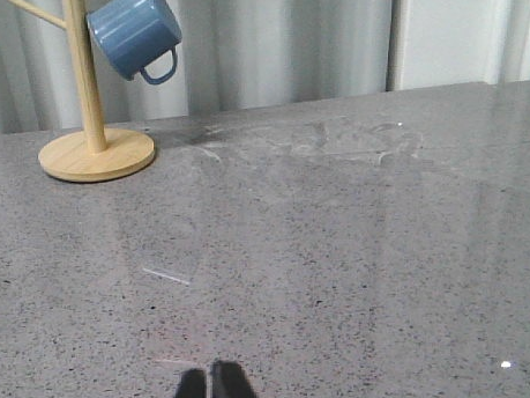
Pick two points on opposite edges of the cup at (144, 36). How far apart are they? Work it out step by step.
Physical size ≈ 7.6 cm
Edges: (107, 58), (174, 19)
Apparent size = √((174 − 107)² + (58 − 19)²) = 78 px
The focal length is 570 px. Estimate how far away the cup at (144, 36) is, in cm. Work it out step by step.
Depth = focal length × physical size / apparent size = 570 × 7.6 / 78 = 55.5 cm
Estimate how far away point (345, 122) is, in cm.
67.8
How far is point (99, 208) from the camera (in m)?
0.535
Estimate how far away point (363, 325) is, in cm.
36.1
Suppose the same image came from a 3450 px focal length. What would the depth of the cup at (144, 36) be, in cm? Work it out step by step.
Depth = focal length × physical size / apparent size = 3450 × 7.6 / 78 = 336.2 cm
